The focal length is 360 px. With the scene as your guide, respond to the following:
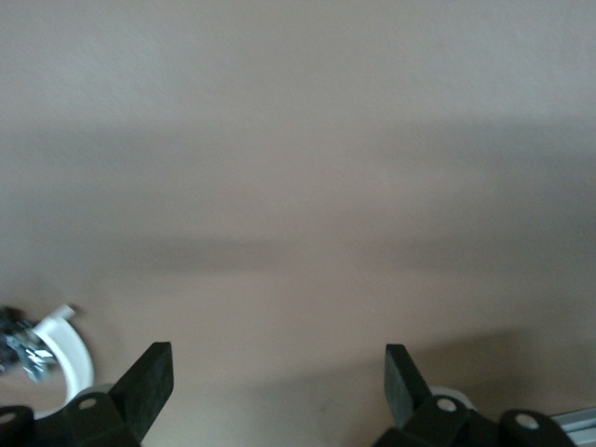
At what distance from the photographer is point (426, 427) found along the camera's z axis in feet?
0.307

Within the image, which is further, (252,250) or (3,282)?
(3,282)

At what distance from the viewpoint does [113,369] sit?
367mm

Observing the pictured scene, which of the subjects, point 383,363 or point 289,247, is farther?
point 383,363

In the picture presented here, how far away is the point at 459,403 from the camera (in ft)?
0.343

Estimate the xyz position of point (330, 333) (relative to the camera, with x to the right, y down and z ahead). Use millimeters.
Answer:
(28, 101, 342)

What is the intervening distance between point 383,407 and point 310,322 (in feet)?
0.414

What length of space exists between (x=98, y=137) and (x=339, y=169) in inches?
7.74

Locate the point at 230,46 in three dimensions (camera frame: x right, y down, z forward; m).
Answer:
(-0.052, -0.133, 0.263)

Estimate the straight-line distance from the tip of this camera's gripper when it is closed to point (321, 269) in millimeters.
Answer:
160

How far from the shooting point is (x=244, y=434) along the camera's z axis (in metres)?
0.389

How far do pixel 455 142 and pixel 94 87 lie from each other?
28.3 cm

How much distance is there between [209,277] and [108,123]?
0.500 feet

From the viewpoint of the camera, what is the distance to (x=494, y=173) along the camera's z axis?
286 mm

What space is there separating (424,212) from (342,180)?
2.91 inches

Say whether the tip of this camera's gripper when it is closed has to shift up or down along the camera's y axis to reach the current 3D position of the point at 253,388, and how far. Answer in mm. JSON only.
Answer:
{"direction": "down", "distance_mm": 103}

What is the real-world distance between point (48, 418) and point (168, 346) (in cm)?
4.6

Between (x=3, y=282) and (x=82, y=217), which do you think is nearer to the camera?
(x=82, y=217)

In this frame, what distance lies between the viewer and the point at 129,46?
0.872 ft

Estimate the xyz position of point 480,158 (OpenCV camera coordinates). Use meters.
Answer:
(0.142, -0.054, 0.283)

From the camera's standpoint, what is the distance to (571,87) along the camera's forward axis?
0.263 metres

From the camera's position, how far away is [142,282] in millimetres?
332

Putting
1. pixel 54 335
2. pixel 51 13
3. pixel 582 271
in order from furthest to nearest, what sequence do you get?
pixel 54 335 → pixel 582 271 → pixel 51 13

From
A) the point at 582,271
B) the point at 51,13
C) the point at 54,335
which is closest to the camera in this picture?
the point at 51,13

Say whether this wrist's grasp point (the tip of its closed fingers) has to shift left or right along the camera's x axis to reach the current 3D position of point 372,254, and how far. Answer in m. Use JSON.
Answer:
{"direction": "right", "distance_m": 0.073}

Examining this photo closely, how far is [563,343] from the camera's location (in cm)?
33.6

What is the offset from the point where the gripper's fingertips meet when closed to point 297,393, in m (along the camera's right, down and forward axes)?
(0.007, 0.107, 0.203)
